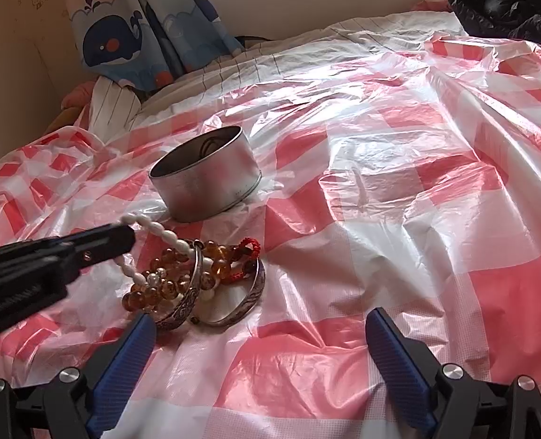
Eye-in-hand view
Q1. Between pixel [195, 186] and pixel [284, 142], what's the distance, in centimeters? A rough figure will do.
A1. Close to 11cm.

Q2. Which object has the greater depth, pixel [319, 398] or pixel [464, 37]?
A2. That would be pixel [464, 37].

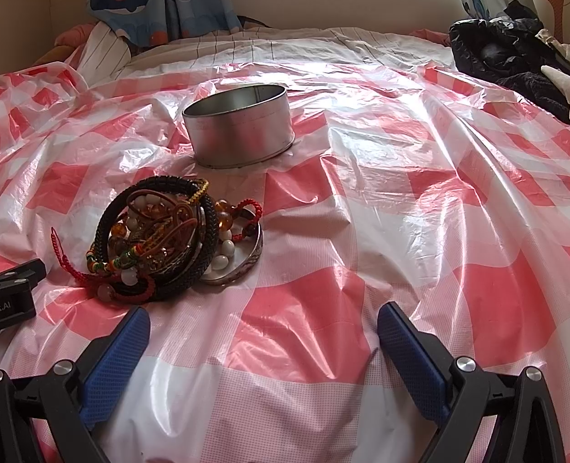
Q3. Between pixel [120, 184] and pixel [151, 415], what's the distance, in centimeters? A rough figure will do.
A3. Close to 18cm.

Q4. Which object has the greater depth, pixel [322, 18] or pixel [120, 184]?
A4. That would be pixel [322, 18].

